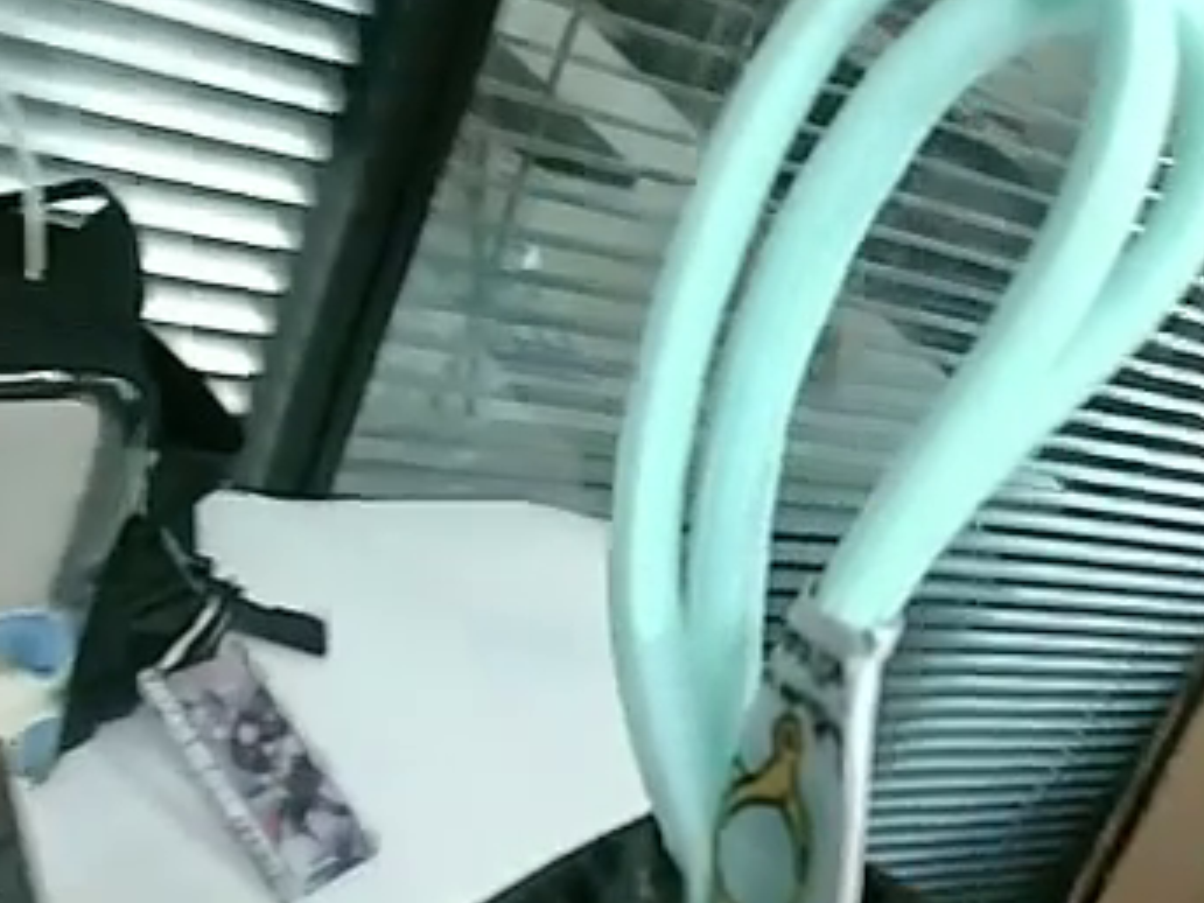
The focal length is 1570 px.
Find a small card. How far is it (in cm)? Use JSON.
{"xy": [288, 813], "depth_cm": 57.1}
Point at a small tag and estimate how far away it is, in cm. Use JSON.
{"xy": [796, 806], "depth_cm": 11.5}
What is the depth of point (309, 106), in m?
0.669
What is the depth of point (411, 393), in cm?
78.2
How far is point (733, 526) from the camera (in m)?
0.123
